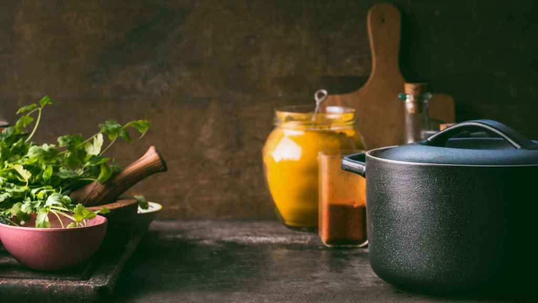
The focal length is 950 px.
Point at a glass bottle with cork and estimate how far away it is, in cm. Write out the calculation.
Pixel: (416, 111)
Edge pixels: (416, 83), (416, 141)
Size in pixels = 141 - 83 = 58 px
Physical size ~ 5.9 cm
Distance = focal length * physical size / size in pixels = 950 * 5.9 / 58 = 96.6 cm
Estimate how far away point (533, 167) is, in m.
0.744
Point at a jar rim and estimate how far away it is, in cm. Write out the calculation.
Pixel: (314, 119)
Edge pixels: (275, 117), (354, 117)
Size in pixels = 354 - 275 = 79 px
Physical size ~ 8.2 cm
Distance = focal length * physical size / size in pixels = 950 * 8.2 / 79 = 98.6 cm
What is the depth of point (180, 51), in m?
1.069
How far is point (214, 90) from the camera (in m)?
1.073
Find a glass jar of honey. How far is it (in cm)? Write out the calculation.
Pixel: (302, 158)
Edge pixels: (282, 221), (328, 106)
Size in pixels = sqrt((328 - 282)**2 + (221 - 106)**2) = 124 px
Physical size ~ 12.7 cm
Distance = focal length * physical size / size in pixels = 950 * 12.7 / 124 = 97.3 cm
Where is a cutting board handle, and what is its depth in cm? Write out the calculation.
Pixel: (384, 39)
Edge pixels: (383, 3), (383, 76)
Size in pixels = 76 - 3 = 73 px
Physical size ~ 7.9 cm
Distance = focal length * physical size / size in pixels = 950 * 7.9 / 73 = 102.8 cm
